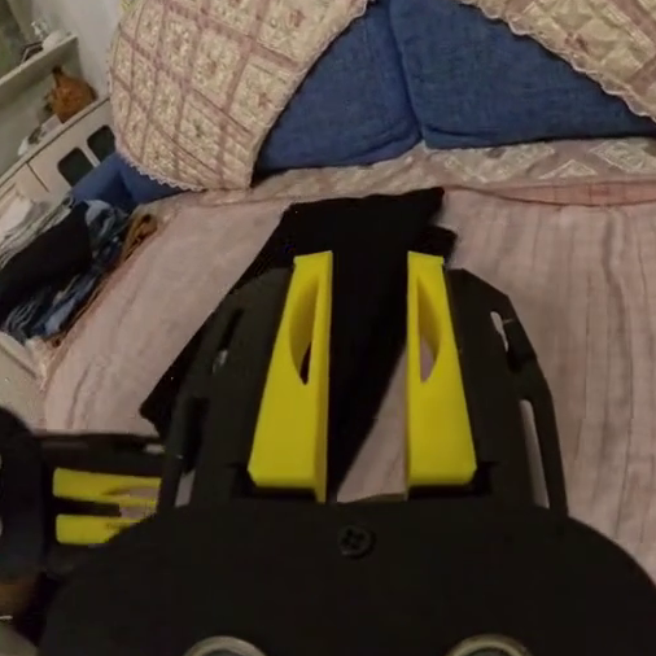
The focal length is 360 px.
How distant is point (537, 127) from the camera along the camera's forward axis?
394 mm

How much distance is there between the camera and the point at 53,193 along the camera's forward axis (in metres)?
1.35

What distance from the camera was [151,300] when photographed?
677 millimetres

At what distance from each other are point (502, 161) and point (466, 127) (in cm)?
7.6

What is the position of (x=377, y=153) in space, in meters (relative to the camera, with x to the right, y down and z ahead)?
(0.086, -0.315, 0.605)

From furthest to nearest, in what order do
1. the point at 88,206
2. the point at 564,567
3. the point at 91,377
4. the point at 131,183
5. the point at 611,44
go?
the point at 131,183 > the point at 88,206 > the point at 91,377 > the point at 611,44 > the point at 564,567

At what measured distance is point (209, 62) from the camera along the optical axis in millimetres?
634

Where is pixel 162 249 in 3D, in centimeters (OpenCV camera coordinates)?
(-39.7, -17.2, 81.4)

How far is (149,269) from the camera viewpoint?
78.0cm

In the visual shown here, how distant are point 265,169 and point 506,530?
0.83 meters

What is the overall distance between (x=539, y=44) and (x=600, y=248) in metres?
0.26

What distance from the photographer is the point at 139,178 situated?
1.07 m

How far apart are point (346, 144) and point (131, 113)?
0.83 m

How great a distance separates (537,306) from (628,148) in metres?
0.31

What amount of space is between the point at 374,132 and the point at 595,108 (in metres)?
0.37

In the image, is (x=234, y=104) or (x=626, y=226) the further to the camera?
(x=234, y=104)

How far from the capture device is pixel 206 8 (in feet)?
1.86

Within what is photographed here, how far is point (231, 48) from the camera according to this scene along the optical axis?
584 mm

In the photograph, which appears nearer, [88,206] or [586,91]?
[586,91]

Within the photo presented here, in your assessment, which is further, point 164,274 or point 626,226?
point 164,274

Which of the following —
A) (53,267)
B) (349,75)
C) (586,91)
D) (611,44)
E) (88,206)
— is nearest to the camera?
(611,44)

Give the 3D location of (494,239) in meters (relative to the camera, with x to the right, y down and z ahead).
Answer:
(0.186, -0.096, 0.370)

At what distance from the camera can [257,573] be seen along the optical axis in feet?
0.16
